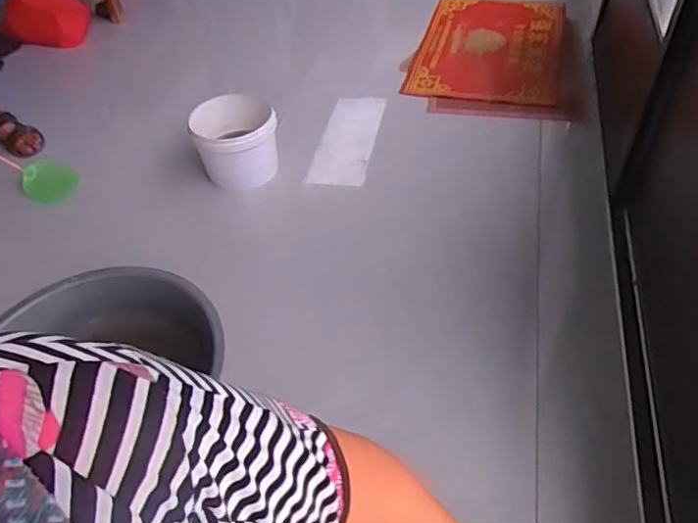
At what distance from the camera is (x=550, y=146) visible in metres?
1.629

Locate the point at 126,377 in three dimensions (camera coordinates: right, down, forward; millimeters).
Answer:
(-90, 47, 230)

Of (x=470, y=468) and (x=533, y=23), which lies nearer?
(x=470, y=468)

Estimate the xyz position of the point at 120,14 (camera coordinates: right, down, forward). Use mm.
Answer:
(-994, -1076, 2483)

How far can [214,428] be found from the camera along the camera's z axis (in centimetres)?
25.1

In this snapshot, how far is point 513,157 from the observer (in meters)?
1.719

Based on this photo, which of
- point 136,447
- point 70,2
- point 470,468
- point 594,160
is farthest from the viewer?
point 70,2

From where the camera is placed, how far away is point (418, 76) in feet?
6.052

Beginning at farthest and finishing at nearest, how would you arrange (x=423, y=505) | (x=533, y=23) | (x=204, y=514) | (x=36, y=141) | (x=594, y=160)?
(x=533, y=23), (x=36, y=141), (x=594, y=160), (x=423, y=505), (x=204, y=514)

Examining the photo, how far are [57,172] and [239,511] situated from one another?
5.199 ft

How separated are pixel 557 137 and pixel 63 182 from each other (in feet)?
4.626

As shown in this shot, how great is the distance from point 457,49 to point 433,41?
0.104 m

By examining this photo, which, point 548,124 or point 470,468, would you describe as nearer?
point 470,468

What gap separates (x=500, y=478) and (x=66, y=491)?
2.996ft

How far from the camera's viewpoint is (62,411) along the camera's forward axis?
0.660ft

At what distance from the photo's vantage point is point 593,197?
5.225 feet

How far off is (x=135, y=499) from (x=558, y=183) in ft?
5.338

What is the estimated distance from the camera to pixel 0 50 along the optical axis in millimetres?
2365

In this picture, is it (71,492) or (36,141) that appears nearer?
(71,492)

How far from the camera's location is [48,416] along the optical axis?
0.639 feet

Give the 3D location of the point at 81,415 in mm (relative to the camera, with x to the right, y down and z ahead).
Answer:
(-96, 56, 206)

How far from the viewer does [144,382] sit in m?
0.234

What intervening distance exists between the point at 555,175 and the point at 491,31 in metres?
0.688
